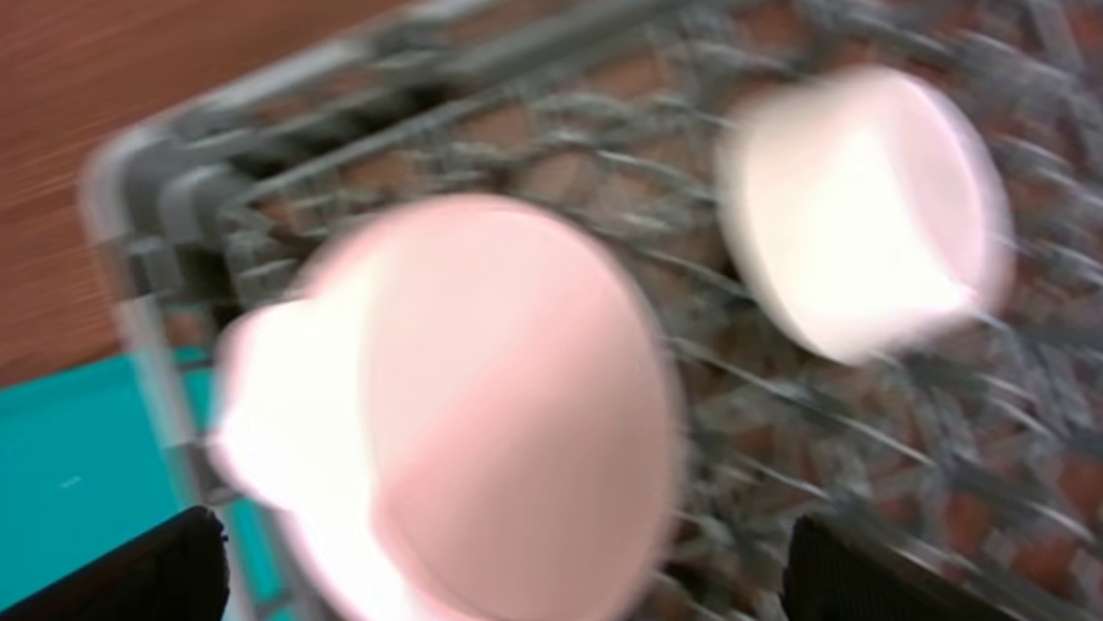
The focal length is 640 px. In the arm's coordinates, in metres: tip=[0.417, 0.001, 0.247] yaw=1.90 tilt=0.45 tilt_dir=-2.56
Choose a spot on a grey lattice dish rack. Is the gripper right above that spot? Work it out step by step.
Grey lattice dish rack: pixel (541, 88)
Spot straight below the gripper: (551, 405)
Offset right in the picture ≈ -0.011 m
Offset up in the picture ≈ 0.153 m
Picture right, in the arm's axes = (cos(yaw), sin(yaw)) = (cos(1.90), sin(1.90)) = (-0.323, 0.946)
Picture up, in the arm's axes = (-sin(yaw), cos(yaw)) = (-0.946, -0.323)
Move = offset right × picture right + offset up × picture up = -0.011 × (-0.323, 0.946) + 0.153 × (-0.946, -0.323) = (-0.141, -0.060) m
Target = tip + move = (0.417, 0.001) + (-0.141, -0.060) = (0.276, -0.059) m
Length of the move = √((-0.141)² + (-0.060)²) = 0.153 m
Lined up (within 0.02 m)? 0.153 ≥ 0.02, so no
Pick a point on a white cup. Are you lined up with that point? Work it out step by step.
White cup: pixel (863, 207)
Spot straight below the gripper: (551, 405)
Offset right in the picture ≈ 0.105 m
Offset up in the picture ≈ 0.071 m
Picture right, in the arm's axes = (cos(yaw), sin(yaw)) = (cos(1.90), sin(1.90)) = (-0.323, 0.946)
Picture up, in the arm's axes = (-sin(yaw), cos(yaw)) = (-0.946, -0.323)
Move = offset right × picture right + offset up × picture up = 0.105 × (-0.323, 0.946) + 0.071 × (-0.946, -0.323) = (-0.101, 0.076) m
Target = tip + move = (0.417, 0.001) + (-0.101, 0.076) = (0.316, 0.077) m
Length of the move = √((-0.101)² + 0.076²) = 0.126 m
Lined up (within 0.02 m)? 0.126 ≥ 0.02, so no
